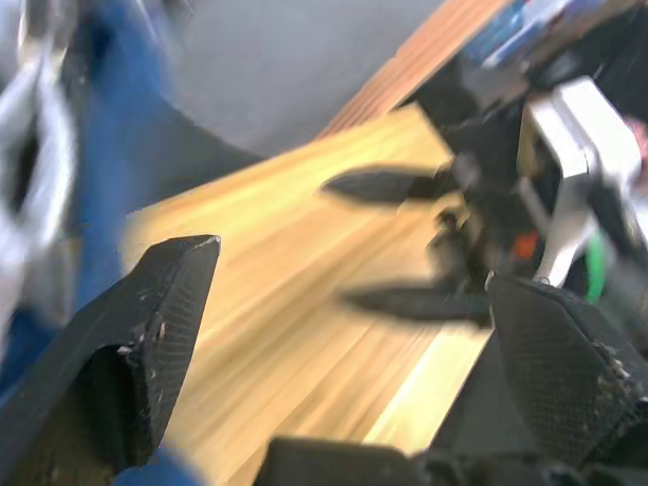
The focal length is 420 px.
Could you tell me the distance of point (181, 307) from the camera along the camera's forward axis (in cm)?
7.6

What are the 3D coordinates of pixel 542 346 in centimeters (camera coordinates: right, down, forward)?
(4.4, 2.1, 8.3)

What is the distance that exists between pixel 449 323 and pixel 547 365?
0.10 meters

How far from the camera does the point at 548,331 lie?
0.08m

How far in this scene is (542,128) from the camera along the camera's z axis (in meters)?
0.16

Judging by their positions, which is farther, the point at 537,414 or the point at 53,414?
the point at 537,414

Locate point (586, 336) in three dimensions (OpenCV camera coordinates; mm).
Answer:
(46, 16, 72)

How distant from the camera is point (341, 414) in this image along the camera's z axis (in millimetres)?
279

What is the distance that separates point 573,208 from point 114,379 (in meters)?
0.16

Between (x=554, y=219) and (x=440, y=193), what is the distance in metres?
0.07

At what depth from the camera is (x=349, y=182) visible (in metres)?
0.22

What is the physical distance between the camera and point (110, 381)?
0.06 m

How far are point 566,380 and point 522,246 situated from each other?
110 mm

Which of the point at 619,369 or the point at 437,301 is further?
the point at 437,301

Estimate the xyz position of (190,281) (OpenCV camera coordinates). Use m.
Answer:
(-0.027, 0.008, 0.083)

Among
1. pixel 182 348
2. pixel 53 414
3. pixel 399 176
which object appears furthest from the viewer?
pixel 399 176

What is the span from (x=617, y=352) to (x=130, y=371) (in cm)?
7.8

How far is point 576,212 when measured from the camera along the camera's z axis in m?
0.15

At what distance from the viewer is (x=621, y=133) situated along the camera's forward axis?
0.492 ft

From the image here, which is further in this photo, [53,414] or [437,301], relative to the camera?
[437,301]

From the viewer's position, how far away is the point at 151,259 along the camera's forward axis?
0.08m

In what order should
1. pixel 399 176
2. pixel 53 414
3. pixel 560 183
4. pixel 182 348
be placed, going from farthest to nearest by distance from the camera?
pixel 399 176 > pixel 560 183 > pixel 182 348 > pixel 53 414
